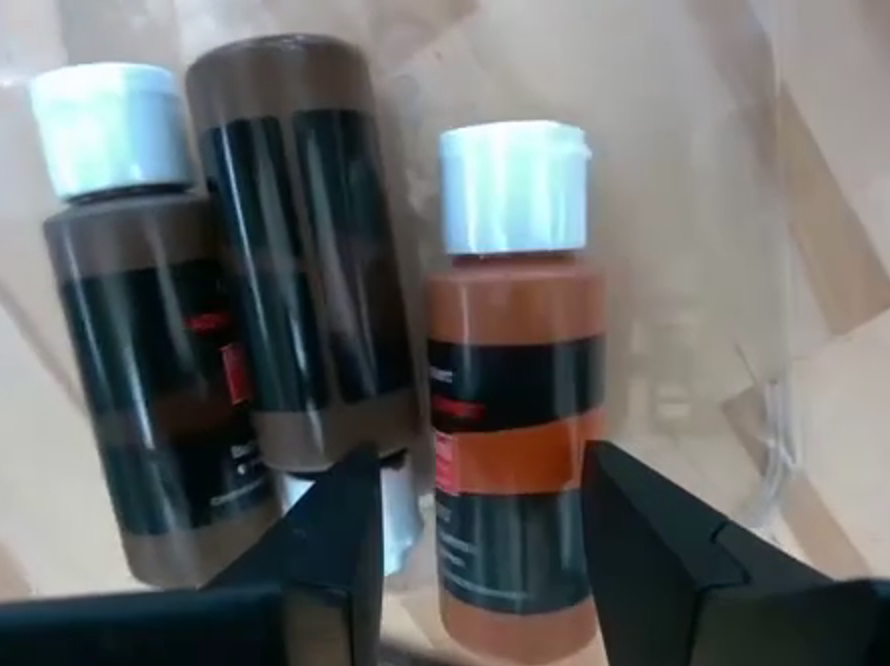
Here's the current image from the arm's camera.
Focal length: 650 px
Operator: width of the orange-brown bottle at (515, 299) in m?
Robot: about 0.028 metres
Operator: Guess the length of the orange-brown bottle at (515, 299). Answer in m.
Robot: about 0.089 metres
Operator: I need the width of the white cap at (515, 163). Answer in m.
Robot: about 0.023 metres
